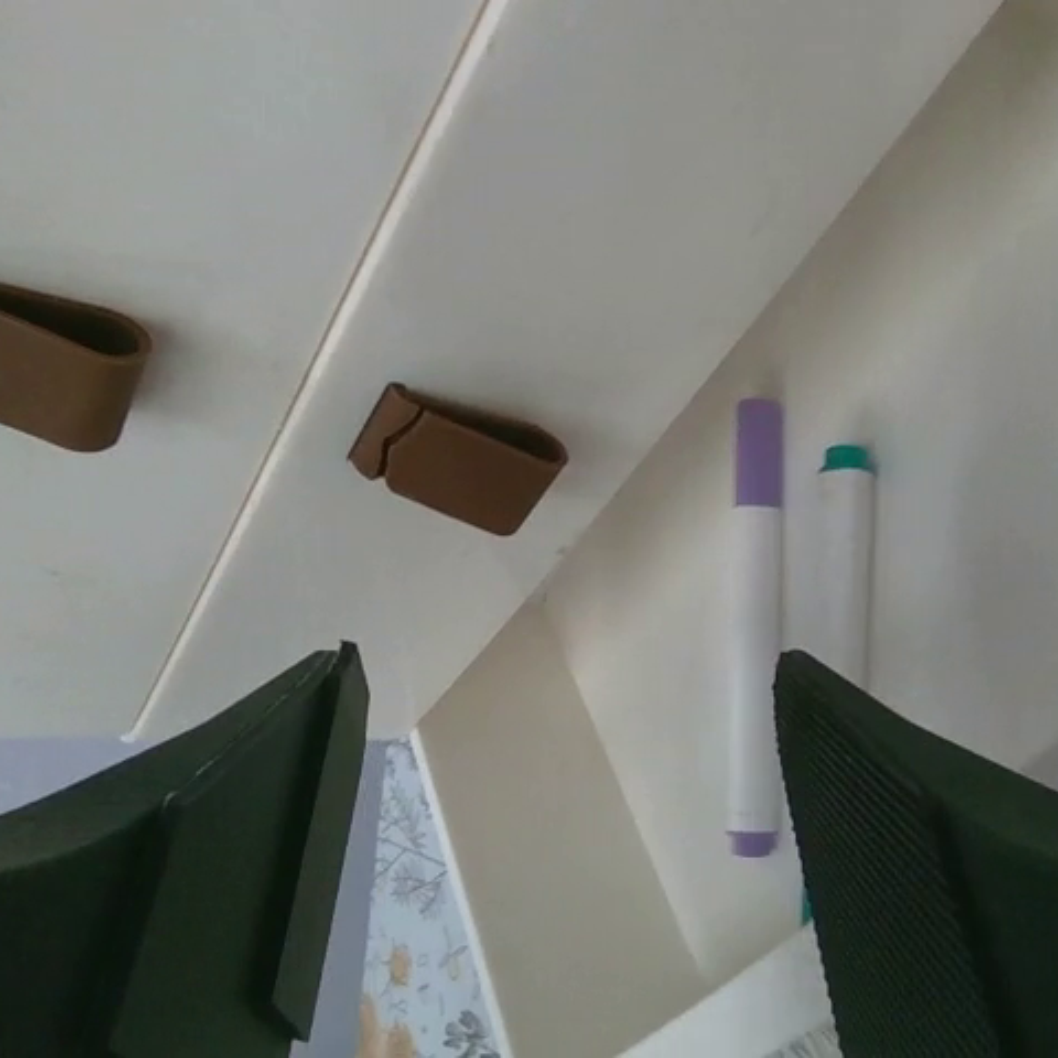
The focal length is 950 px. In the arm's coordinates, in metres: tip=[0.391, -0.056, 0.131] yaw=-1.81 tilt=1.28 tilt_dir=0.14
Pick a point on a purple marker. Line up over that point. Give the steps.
Purple marker: pixel (752, 825)
Going straight down, the gripper lands at: (967, 689)
Gap right in the picture ≈ -0.070 m
Gap up in the picture ≈ -0.035 m
Picture right, in the arm's axes = (cos(yaw), sin(yaw)) = (cos(-1.81), sin(-1.81)) = (-0.237, -0.972)
Picture up, in the arm's axes = (-sin(yaw), cos(yaw)) = (0.972, -0.237)
Move = gap right * picture right + gap up * picture up = -0.070 * (-0.237, -0.972) + (-0.035) * (0.972, -0.237) = (-0.017, 0.076) m
Target = tip + move = (0.391, -0.056) + (-0.017, 0.076) = (0.374, 0.020) m
Distance to move = sqrt((-0.017)^2 + 0.076^2) = 0.078 m
Lined up before the move (within 0.02 m)? 0.078 >= 0.02, so no
